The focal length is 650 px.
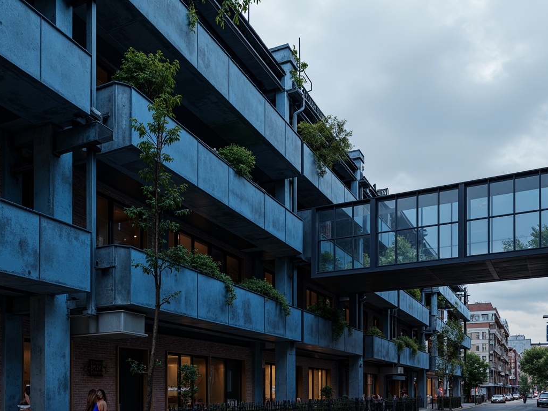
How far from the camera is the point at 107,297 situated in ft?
49.6

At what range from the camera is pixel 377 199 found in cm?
2847

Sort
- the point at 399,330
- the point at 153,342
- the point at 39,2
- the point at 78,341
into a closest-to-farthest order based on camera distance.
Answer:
1. the point at 153,342
2. the point at 39,2
3. the point at 78,341
4. the point at 399,330

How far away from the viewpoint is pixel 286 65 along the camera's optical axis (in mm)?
28566

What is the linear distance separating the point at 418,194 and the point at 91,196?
16201 mm

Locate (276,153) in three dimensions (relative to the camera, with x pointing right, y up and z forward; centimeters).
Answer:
(11, 205, 2567)

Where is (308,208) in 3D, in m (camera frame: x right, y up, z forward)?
(1.65, -0.17, 31.16)

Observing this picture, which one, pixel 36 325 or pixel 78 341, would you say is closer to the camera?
pixel 36 325

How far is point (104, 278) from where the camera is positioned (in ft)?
50.1

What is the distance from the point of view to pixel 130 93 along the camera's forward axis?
15.9 metres

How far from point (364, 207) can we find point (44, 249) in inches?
708

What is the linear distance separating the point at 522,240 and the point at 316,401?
1002 centimetres

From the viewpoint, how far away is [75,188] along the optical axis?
17.6 m

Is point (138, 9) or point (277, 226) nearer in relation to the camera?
point (138, 9)

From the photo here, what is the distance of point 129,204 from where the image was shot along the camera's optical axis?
2028cm

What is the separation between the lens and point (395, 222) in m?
27.8

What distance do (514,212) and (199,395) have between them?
13986 millimetres

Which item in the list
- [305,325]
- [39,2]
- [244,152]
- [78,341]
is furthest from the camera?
[305,325]

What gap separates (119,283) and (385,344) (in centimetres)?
2719

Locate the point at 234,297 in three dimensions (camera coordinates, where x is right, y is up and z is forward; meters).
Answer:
(-1.27, -2.95, 20.79)

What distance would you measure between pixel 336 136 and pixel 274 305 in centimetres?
993

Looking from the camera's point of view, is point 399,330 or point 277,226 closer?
point 277,226

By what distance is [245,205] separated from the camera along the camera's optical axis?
22666 millimetres
